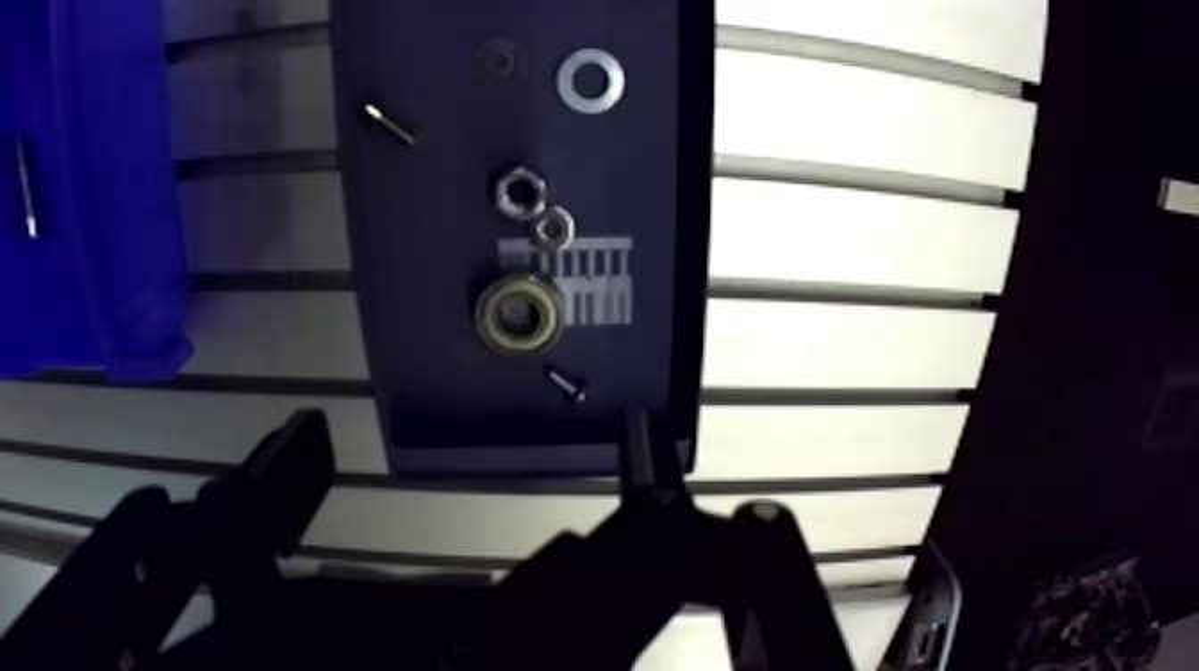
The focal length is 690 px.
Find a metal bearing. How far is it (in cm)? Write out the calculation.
Pixel: (521, 306)
Edges: (475, 314), (562, 314)
Span in the image = 562 - 475 = 87 px
Physical span: about 3.3 cm
Distance = focal length * physical span / span in the image = 690 * 3.3 / 87 = 26.2 cm
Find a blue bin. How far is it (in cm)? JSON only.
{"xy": [93, 254], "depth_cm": 18.5}
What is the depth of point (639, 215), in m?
0.25
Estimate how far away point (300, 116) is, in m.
0.23
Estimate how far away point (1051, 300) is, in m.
1.30
